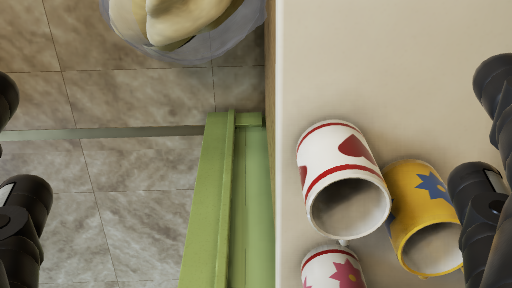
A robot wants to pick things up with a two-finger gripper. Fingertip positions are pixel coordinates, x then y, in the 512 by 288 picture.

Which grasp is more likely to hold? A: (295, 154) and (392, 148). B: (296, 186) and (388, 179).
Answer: B

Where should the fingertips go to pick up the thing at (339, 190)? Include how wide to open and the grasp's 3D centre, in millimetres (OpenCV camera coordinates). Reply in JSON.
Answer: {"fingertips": [[294, 200], [391, 172]], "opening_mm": 90, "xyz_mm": [78, 39, 392]}

